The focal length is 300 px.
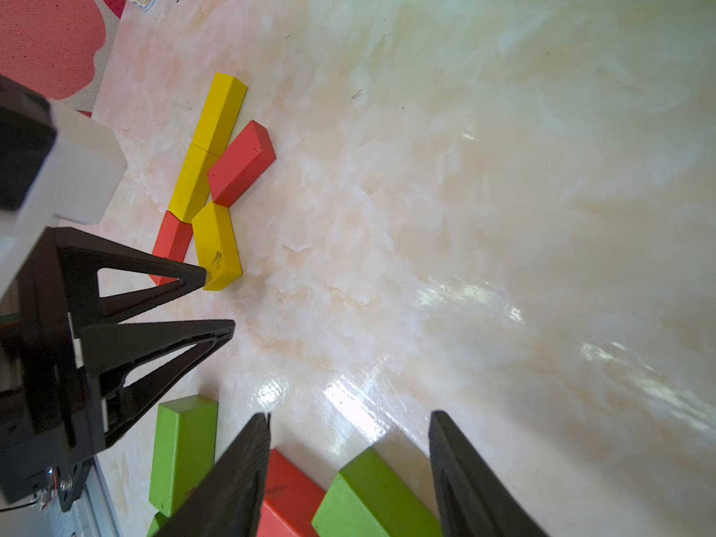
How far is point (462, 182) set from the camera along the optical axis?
0.15 metres

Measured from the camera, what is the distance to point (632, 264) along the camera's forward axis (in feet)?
0.38

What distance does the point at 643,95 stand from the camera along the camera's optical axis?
4.66 inches

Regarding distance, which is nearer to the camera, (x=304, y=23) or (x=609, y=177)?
(x=609, y=177)

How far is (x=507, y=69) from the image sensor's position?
14.4 centimetres

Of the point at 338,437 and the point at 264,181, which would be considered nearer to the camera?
the point at 338,437

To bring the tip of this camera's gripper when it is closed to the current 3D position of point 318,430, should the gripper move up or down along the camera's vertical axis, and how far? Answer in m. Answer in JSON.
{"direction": "down", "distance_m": 0.040}

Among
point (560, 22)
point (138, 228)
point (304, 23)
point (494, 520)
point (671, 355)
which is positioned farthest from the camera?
point (138, 228)

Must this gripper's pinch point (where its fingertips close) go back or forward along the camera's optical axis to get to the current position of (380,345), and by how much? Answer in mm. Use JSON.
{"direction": "forward", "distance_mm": 66}

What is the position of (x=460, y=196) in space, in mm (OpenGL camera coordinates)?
(50, 33, -149)

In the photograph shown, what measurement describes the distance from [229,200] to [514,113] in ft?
0.66

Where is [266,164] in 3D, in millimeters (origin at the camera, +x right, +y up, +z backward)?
(-68, 73, -219)

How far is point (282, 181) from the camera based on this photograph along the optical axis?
0.700ft

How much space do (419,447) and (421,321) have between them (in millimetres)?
55

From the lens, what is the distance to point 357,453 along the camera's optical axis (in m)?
0.16

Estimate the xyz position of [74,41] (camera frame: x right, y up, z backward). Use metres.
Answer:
(-0.482, 0.359, -0.477)

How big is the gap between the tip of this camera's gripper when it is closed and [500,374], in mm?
74

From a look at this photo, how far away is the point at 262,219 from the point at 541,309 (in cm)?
18.1

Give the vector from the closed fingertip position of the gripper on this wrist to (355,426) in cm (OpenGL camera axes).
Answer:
(0.2, -3.2, -6.8)

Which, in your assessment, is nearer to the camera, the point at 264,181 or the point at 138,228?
the point at 264,181

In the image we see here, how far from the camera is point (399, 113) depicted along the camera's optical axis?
6.72 inches

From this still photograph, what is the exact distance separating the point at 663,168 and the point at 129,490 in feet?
1.40

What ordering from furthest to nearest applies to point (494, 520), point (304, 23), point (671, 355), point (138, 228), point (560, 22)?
point (138, 228) → point (304, 23) → point (560, 22) → point (671, 355) → point (494, 520)

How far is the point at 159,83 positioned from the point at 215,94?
0.527ft

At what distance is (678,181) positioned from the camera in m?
0.11

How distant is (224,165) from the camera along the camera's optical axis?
0.23 m

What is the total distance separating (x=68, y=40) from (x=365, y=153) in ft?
2.11
